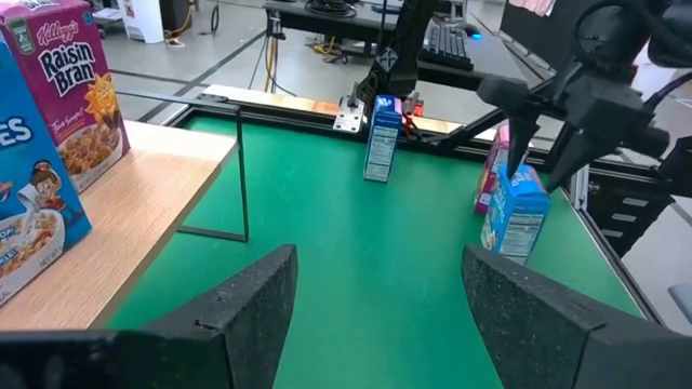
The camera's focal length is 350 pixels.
Question: What's the forward offset of the blue box at x=385, y=125 from the fingertips along the tool axis?
Answer: 43.7 centimeters

Question: Lateral offset, tool tip to the pink Raisin Bran box at x=49, y=28?
Answer: left: 19.9 centimeters

Question: Looking at the gripper, is the blue box at x=385, y=125 off to its left or its right?
Answer: right

Question: Tell me the up/down offset of the pink Raisin Bran box at x=49, y=28 relative to the end effector's line of sight in the wrist image.
Answer: up: 8.1 centimeters

